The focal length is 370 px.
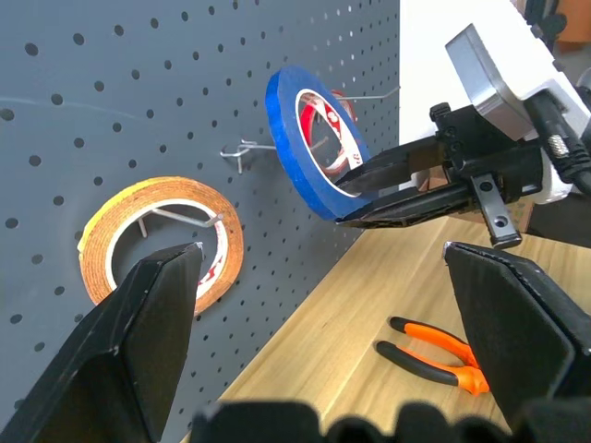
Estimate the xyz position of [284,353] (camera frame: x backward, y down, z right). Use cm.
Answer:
(-38.7, 14.0, -1.1)

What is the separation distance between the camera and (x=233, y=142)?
290 millimetres

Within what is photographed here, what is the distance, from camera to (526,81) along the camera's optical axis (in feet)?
0.449

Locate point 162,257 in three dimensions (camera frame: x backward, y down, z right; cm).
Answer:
(-8.4, 0.8, -3.1)

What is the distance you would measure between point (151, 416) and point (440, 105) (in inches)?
8.91

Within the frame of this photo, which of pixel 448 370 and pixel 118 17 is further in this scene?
pixel 448 370

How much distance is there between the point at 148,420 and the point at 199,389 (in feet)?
0.966

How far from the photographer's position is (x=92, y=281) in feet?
0.703

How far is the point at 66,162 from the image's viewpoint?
198 mm

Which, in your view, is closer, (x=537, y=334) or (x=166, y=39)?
(x=537, y=334)

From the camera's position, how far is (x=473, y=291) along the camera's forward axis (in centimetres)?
9.2

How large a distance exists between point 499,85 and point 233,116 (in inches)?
7.67

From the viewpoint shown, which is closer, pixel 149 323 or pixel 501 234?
pixel 149 323

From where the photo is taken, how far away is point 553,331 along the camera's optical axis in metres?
0.064

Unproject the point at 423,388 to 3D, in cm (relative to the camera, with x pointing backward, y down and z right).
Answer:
(-33.6, 15.5, 12.0)

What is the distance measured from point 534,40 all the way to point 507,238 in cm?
8.9

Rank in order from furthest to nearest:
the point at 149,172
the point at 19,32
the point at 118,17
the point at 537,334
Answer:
the point at 149,172 → the point at 118,17 → the point at 19,32 → the point at 537,334

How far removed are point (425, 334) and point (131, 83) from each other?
0.343 meters

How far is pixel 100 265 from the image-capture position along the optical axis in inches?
8.35

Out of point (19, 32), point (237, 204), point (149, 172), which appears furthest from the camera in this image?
point (237, 204)

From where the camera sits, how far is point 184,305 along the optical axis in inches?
3.51

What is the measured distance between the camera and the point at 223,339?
0.340m

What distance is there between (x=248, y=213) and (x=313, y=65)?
0.524 feet
